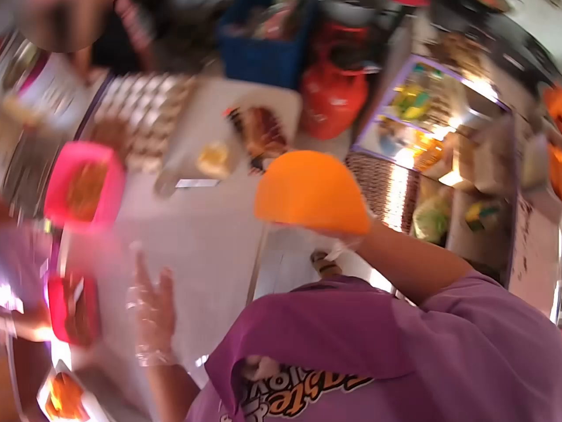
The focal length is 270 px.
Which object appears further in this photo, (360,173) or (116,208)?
(360,173)

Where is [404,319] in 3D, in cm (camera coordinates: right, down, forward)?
(10.8, 9.6, 20.6)

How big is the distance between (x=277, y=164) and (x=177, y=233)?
0.33 metres

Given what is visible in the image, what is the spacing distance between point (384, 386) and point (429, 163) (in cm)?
135.9

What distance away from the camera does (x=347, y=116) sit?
113.9 centimetres

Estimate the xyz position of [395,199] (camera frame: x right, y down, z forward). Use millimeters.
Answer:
(608, -65, 1348)

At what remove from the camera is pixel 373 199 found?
4.458 ft

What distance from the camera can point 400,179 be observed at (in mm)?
1379

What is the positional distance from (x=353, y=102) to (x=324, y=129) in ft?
0.74

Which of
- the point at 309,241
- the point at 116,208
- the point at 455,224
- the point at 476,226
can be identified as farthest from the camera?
the point at 309,241

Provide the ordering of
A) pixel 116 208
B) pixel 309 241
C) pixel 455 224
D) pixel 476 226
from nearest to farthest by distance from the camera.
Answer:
pixel 116 208
pixel 476 226
pixel 455 224
pixel 309 241

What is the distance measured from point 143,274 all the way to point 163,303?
0.209 feet

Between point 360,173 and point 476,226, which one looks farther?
point 360,173

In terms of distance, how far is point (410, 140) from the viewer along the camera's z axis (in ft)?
3.83

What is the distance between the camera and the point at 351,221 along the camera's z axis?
35.0cm

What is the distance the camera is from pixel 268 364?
207mm

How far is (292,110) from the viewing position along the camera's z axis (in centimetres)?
66.2

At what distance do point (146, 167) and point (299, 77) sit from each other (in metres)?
0.77

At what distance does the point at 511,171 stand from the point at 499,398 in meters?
0.95

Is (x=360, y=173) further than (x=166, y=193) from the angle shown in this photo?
Yes

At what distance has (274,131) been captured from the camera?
0.63 m

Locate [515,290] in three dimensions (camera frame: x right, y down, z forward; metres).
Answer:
(0.634, 0.210, 0.502)

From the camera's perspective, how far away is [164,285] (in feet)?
1.07
